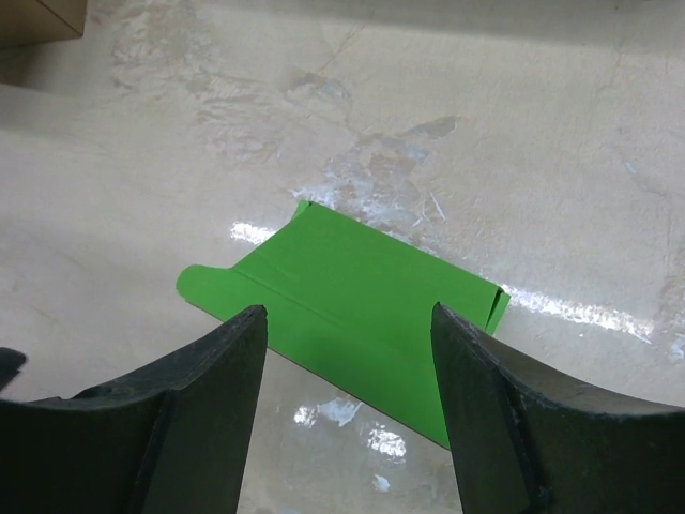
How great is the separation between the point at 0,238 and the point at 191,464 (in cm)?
34.8

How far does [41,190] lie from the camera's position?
1.060 feet

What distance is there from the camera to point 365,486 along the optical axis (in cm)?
24.7

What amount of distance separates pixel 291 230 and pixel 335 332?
0.247 feet

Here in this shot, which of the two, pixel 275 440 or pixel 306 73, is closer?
pixel 275 440

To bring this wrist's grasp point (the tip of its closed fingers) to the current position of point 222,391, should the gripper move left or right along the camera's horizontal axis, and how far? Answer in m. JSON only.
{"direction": "left", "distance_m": 0.029}

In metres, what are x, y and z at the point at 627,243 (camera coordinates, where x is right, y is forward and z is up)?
(0.160, 0.241, 0.011)

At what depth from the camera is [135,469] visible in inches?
2.37

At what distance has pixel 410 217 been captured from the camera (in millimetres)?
267

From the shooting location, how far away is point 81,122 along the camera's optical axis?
0.326 metres

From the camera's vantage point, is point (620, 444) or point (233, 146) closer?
point (620, 444)

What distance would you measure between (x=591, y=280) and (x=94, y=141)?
0.361 meters

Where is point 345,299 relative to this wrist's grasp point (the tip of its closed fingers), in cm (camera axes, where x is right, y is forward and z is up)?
(-0.1, 4.3, 0.2)

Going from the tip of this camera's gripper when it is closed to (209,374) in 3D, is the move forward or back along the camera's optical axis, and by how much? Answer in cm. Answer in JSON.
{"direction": "back", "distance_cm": 6.0}

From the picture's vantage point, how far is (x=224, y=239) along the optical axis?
288mm

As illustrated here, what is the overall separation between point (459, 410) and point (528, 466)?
43 millimetres

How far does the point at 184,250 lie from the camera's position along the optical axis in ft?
0.959

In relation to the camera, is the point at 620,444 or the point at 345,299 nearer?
the point at 620,444

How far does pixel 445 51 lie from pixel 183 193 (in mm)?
205

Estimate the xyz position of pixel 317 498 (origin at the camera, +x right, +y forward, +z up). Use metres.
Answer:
(-0.020, 0.250, -0.141)

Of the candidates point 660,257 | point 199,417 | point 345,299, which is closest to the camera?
point 199,417

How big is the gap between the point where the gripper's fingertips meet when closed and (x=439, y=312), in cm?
3.3

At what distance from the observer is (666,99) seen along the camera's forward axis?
0.817 feet

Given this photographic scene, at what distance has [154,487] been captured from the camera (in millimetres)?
67

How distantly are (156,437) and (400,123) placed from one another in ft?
0.824

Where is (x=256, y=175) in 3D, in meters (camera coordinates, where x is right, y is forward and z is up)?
(-0.065, 0.291, 0.061)

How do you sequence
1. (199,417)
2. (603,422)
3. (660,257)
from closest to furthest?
(603,422)
(199,417)
(660,257)
